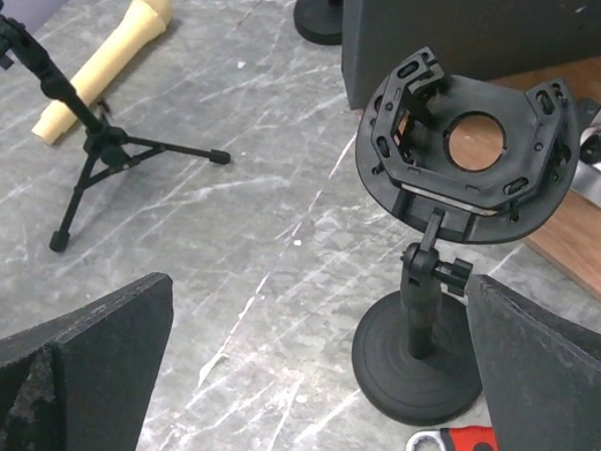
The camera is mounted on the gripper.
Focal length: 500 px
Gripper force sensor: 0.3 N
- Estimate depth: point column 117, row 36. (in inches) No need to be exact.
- 24 inches
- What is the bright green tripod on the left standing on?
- The tripod is black, not bright green, and it stands on a grey marbled surface.
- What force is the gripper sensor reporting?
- 0.3 N
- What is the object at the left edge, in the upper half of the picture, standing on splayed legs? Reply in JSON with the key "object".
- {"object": "small black tripod"}
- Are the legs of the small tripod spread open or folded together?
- The tripod's legs are spread open.
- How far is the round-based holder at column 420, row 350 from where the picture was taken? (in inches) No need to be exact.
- 15 inches
